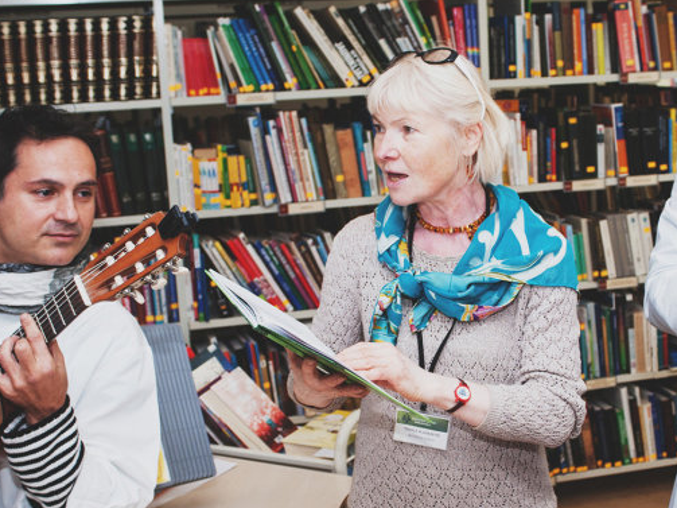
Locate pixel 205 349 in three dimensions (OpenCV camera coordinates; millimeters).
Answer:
(-497, 360, 3537)

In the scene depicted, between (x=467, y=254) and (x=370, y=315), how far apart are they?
0.21 metres

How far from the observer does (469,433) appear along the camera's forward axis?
61.2 inches

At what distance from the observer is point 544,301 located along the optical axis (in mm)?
1525

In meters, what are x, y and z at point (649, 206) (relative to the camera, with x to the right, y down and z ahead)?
(1.35, -0.20, 3.92)

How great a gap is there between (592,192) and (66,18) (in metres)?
2.30

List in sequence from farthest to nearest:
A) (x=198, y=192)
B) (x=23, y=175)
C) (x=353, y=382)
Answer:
(x=198, y=192) → (x=23, y=175) → (x=353, y=382)

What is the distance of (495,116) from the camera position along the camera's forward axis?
1612mm

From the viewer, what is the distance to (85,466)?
1.65 meters

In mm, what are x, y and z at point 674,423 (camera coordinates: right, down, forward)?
(1451, 733, 3883)

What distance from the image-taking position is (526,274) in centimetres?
151

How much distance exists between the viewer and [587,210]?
4.05 metres

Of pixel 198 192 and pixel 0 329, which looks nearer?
pixel 0 329

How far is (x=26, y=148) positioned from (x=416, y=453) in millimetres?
927

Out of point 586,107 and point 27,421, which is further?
point 586,107

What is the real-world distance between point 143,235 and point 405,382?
548 millimetres

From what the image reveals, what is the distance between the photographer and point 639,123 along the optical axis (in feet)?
12.2

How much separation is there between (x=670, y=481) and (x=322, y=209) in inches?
81.5

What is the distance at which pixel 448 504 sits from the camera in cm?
154

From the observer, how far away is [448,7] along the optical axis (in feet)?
12.1

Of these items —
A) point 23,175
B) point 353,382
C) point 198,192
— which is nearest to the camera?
point 353,382

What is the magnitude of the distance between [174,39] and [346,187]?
2.76 feet

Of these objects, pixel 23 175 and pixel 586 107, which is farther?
pixel 586 107
